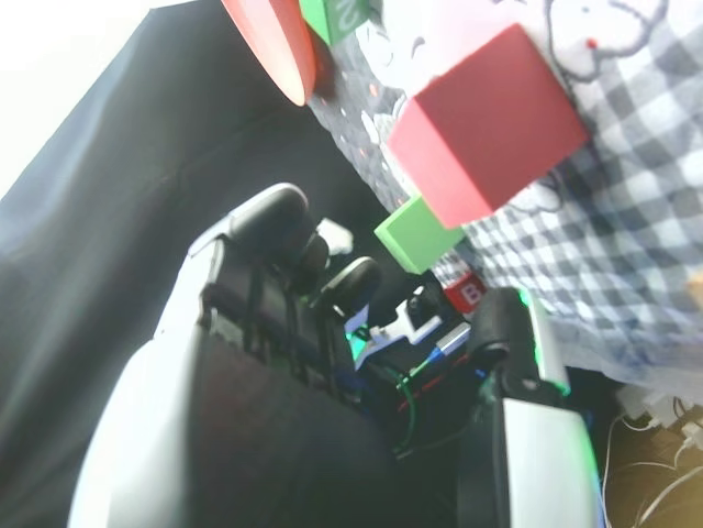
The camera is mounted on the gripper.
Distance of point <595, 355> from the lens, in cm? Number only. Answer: 23.8
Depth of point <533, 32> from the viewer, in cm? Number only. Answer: 12.2
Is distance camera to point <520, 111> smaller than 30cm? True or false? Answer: true
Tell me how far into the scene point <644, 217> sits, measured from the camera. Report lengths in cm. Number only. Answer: 12.9
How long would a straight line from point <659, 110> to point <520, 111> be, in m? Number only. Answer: 0.039
